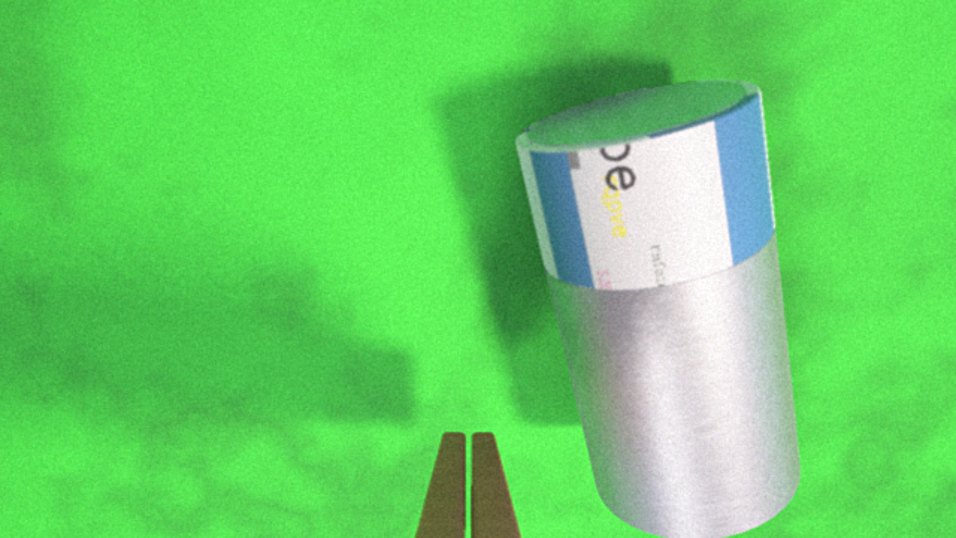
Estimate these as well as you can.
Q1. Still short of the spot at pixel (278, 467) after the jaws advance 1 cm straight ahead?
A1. yes

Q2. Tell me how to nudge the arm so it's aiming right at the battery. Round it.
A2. right 3 cm, up 3 cm

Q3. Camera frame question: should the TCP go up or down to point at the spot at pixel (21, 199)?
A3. up

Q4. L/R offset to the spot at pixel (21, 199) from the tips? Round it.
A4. left 8 cm

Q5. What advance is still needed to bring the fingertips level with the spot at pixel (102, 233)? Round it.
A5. 2 cm

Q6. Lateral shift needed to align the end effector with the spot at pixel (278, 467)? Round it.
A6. left 4 cm

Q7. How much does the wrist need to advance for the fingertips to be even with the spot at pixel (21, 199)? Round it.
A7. 2 cm

